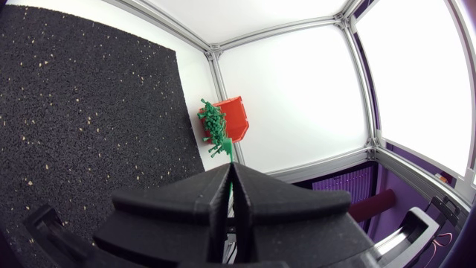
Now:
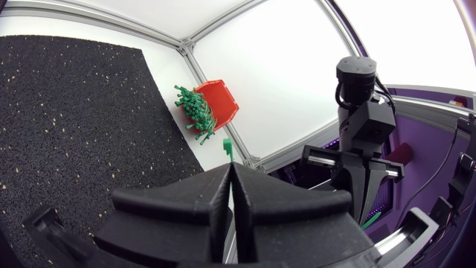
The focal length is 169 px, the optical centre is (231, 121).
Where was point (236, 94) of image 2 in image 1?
[250, 112]
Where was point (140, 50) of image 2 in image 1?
[174, 52]
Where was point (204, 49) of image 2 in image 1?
[231, 60]
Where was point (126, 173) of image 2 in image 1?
[148, 176]
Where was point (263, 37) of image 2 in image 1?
[288, 65]
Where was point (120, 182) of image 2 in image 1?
[143, 184]
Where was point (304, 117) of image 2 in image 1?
[304, 148]
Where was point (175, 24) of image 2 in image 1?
[211, 30]
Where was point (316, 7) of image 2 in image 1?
[344, 49]
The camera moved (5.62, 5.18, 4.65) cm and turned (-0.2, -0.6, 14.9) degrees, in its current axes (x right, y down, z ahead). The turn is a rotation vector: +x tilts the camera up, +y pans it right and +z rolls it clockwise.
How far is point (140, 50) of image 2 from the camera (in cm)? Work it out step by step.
In image 1: (174, 52)
Lens distortion: too large to triangulate
Depth ≈ 43.3 cm
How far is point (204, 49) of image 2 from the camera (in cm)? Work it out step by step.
In image 1: (231, 60)
Lens distortion: too large to triangulate
Depth ≈ 79.3 cm
